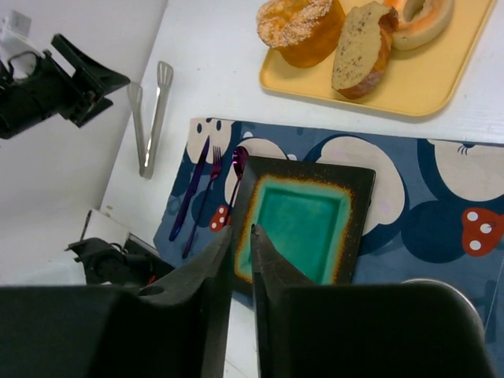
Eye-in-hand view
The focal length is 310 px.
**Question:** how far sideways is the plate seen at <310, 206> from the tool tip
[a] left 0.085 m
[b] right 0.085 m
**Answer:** [b]

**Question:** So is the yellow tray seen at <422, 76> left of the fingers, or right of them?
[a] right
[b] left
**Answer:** [a]

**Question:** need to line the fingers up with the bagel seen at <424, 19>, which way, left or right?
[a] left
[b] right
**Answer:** [b]

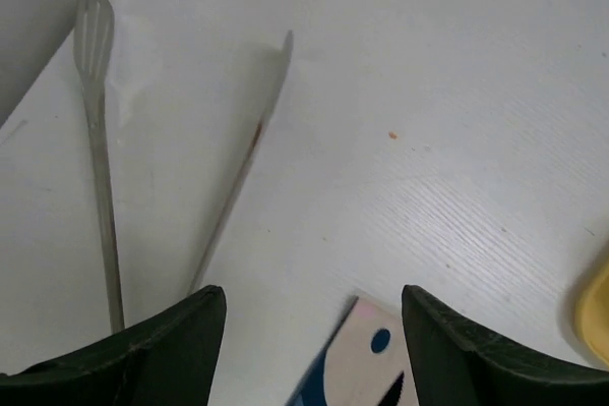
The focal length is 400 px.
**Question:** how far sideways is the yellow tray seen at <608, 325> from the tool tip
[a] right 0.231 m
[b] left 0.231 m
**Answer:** [a]

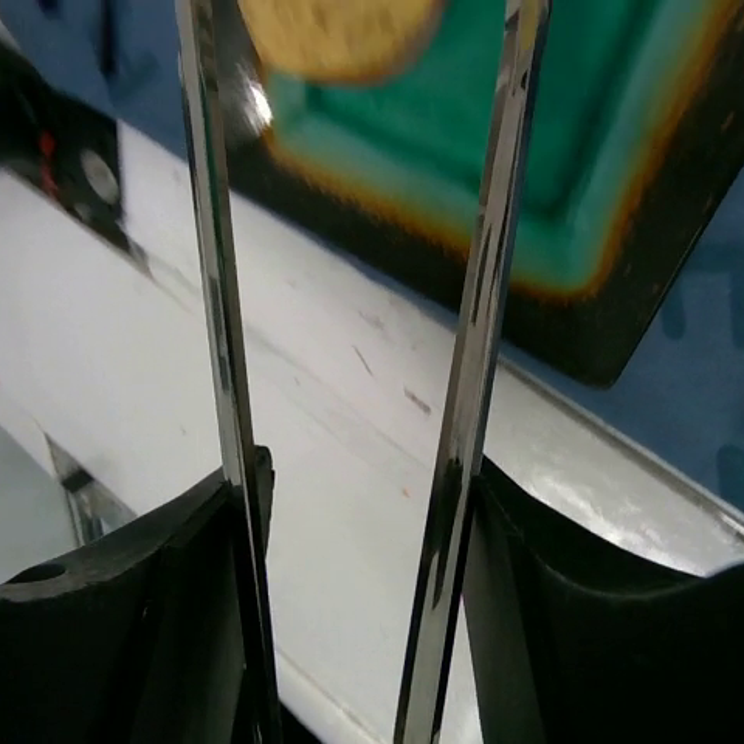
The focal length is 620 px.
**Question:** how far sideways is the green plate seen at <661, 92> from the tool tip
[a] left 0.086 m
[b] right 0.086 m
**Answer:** [b]

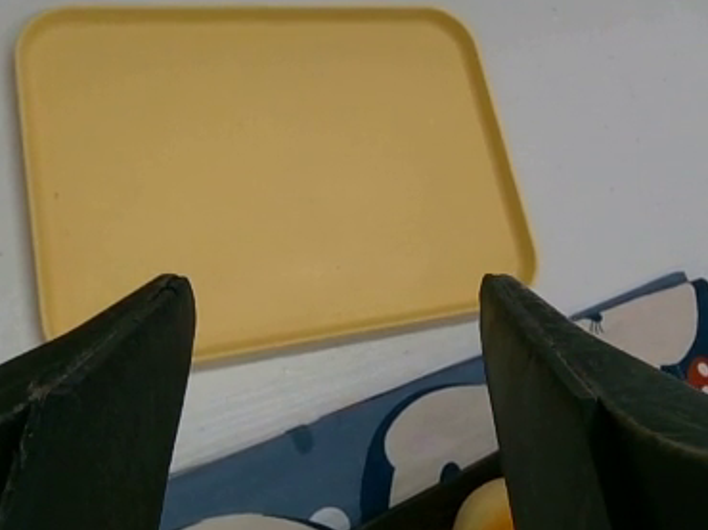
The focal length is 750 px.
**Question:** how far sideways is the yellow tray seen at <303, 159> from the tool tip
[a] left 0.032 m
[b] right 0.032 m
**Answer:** [a]

